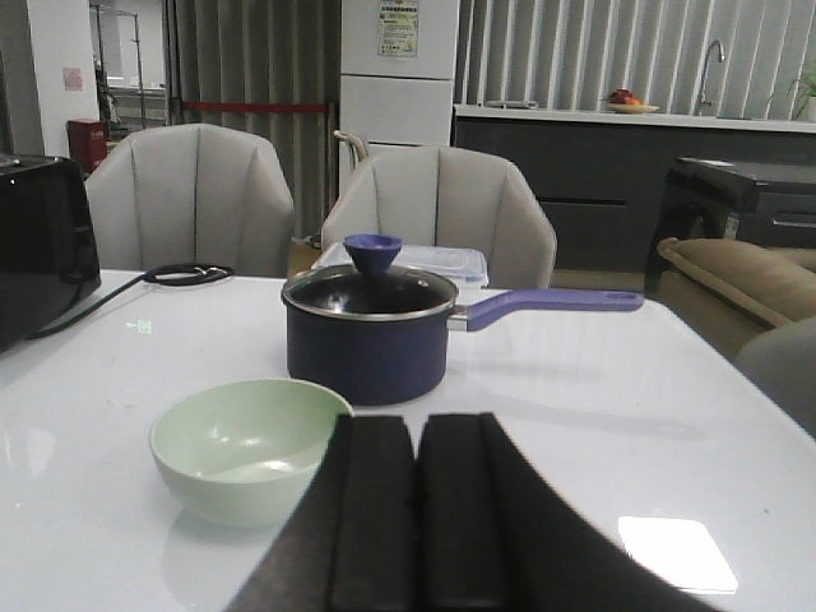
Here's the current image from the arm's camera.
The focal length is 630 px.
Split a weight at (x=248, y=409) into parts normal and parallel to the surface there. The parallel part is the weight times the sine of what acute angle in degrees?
78
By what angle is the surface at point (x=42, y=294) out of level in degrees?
90
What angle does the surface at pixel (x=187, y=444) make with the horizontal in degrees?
73
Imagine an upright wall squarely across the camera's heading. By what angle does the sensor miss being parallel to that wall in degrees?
20
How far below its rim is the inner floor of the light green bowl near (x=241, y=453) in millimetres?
55
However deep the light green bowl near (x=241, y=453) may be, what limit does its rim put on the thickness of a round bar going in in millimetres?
131
